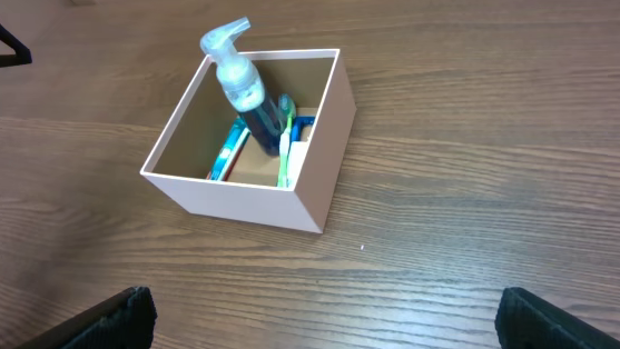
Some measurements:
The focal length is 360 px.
Report the depth value at point (600, 111). Give it in mm.
Answer:
Approx. 390 millimetres
Which has the larger depth value, point (572, 25) or point (451, 295)?
Answer:
Point (572, 25)
distance camera point (432, 212)
Give it in mm.
Answer:
Approx. 384 millimetres
Say the depth of point (617, 179). Give it in mm.
Answer:
Approx. 347 millimetres
i need the depth for point (210, 312)
Give it in mm.
Answer:
Approx. 397 millimetres
Point (600, 111) and point (451, 295): distance in mm?
Answer:
Approx. 270 millimetres
